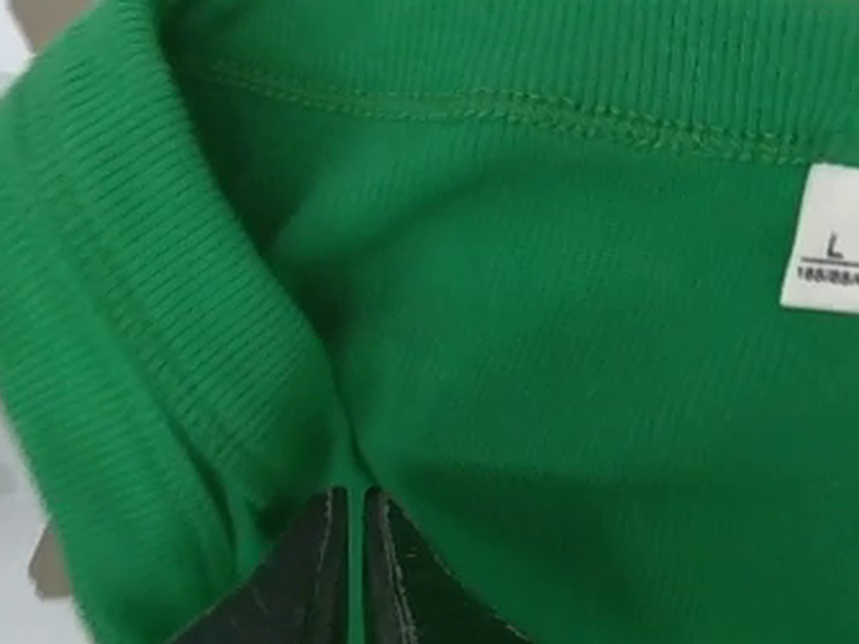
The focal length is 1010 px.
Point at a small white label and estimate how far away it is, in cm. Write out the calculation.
Pixel: (844, 219)
Edge pixels: (825, 309), (855, 169)
Apparent size = √((855 - 825)² + (309 - 169)²) = 143 px
Actual size ≈ 1.8 cm
Distance = focal length × actual size / apparent size = 1010 × 1.8 / 143 = 12.7 cm
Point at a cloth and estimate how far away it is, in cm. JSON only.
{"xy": [434, 237], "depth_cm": 15.1}
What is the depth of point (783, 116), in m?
0.129
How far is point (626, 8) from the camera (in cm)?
13.5
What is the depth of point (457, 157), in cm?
14.5
